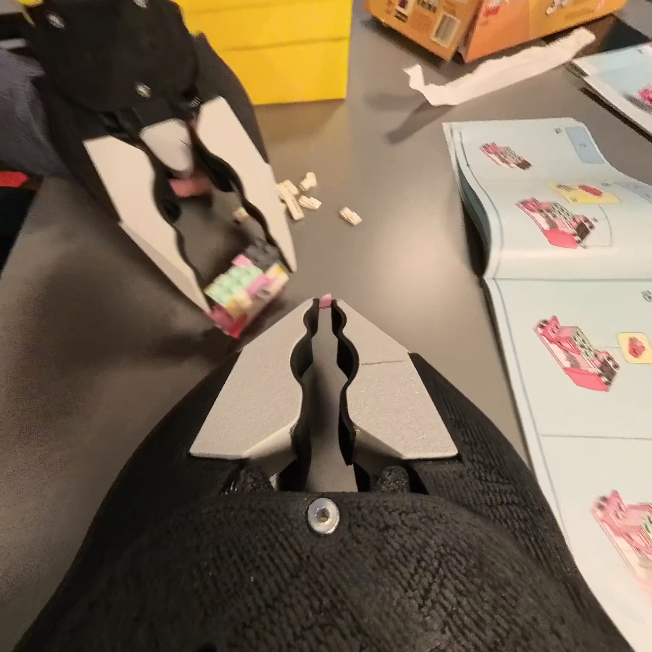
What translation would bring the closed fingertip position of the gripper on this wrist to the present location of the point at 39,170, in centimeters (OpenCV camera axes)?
(-26.7, -13.2, 10.2)

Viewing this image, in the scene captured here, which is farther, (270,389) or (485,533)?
(270,389)

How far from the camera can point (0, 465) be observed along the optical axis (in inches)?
6.16

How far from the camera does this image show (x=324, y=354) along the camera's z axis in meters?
0.176

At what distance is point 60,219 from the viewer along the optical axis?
0.802 ft

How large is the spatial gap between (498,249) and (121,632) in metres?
0.223

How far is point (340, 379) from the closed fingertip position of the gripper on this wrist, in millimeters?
50

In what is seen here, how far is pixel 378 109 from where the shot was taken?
29.3 cm

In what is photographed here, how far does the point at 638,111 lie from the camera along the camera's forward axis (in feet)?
0.849

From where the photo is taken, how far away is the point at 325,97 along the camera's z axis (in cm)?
30.1

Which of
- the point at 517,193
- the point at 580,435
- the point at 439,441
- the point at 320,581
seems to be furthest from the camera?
the point at 517,193

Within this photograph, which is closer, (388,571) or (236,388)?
(388,571)

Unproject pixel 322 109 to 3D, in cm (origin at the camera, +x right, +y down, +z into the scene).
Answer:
(-0.4, -23.6, 29.8)

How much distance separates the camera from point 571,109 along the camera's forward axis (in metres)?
0.274

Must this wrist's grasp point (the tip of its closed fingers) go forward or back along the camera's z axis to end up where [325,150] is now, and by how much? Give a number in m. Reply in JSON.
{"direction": "forward", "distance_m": 0.114}

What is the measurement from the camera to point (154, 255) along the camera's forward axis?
153mm

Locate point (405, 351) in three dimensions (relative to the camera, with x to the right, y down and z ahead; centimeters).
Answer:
(2.8, 0.9, 9.7)

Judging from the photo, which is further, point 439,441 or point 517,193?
point 517,193

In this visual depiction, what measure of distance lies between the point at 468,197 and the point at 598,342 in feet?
0.449

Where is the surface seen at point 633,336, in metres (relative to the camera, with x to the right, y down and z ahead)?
(0.188, 0.007, 0.167)

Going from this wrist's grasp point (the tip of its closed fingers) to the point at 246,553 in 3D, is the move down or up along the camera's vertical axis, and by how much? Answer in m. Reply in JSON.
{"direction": "down", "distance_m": 0.051}

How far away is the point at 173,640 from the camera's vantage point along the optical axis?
0.038 m

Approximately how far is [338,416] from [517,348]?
0.117 meters

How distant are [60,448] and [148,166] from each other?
168 millimetres

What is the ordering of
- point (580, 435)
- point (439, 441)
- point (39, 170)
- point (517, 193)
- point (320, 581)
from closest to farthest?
point (320, 581)
point (439, 441)
point (580, 435)
point (517, 193)
point (39, 170)

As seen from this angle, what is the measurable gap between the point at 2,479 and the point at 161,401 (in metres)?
0.090

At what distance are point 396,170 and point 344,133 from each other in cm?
7.6
